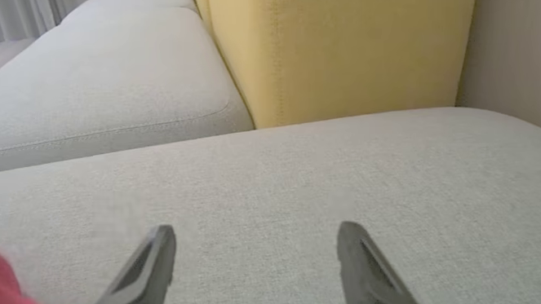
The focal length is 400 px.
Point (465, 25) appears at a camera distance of 60.5 cm.
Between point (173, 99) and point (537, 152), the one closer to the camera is point (537, 152).
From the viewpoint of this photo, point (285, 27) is 56.0 cm away.
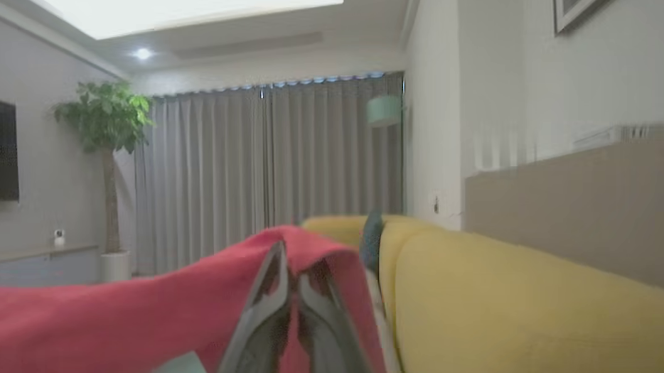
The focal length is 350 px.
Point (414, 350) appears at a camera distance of 86.7 cm.
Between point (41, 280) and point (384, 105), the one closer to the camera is point (41, 280).
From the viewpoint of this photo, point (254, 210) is 377.5 cm away.
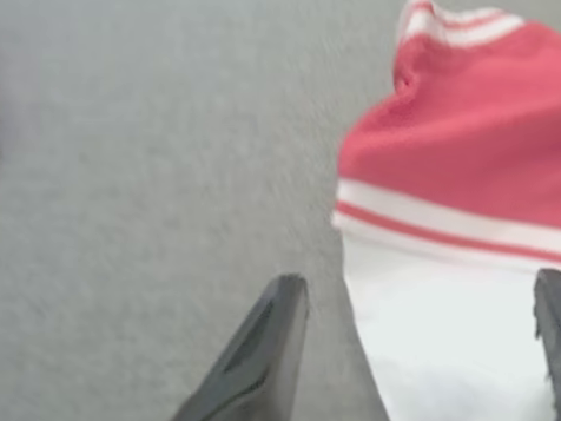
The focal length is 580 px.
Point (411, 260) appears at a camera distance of 17.0 cm.
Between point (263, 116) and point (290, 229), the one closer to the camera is point (290, 229).
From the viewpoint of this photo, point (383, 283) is 16.8 cm away.
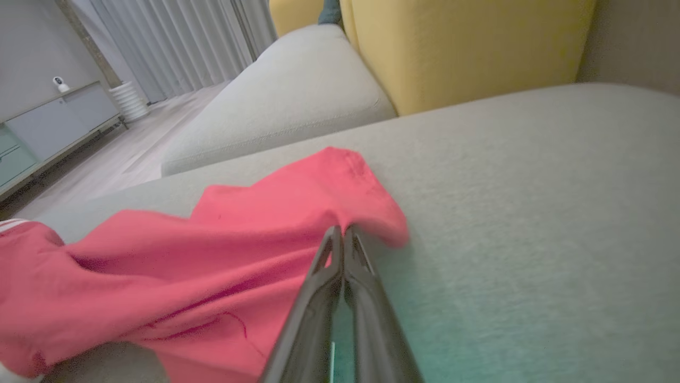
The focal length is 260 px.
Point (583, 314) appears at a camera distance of 12.6 cm.
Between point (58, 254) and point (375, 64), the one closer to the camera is point (58, 254).
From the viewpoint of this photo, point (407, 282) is 15.9 cm away.
